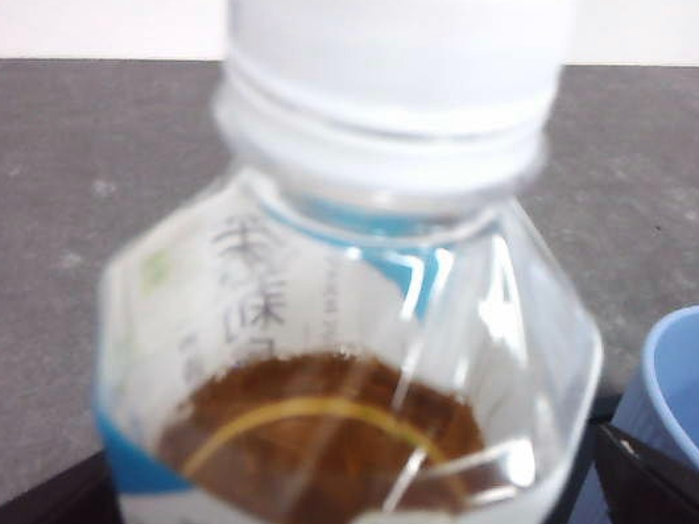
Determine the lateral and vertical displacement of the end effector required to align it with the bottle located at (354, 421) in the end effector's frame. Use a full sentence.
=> The in-plane displacement from the gripper axis to the bottle located at (354, 421) amounts to 0.7 cm to the left and 2.2 cm down.
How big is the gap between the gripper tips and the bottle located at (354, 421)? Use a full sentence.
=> The bottle located at (354, 421) lies roughly 5.0 cm from the fingertips.
